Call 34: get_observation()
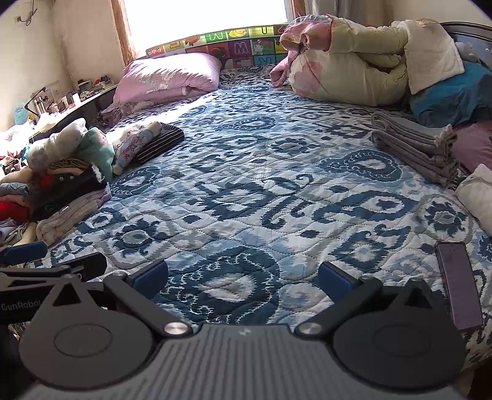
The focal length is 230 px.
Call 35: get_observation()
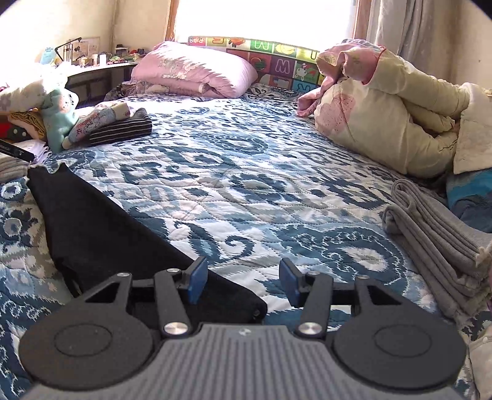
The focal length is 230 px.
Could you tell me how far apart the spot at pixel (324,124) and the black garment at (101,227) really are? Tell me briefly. Roughly 805 mm.
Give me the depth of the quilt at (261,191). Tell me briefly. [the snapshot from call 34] 462 mm or so.
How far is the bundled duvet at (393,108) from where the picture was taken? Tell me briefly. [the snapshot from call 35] About 506 mm.
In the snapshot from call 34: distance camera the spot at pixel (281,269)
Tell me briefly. Looks like 315 mm.
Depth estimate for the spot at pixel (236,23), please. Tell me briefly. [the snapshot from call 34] 1368 mm.
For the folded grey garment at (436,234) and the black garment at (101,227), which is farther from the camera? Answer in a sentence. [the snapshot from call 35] The folded grey garment is the more distant one.
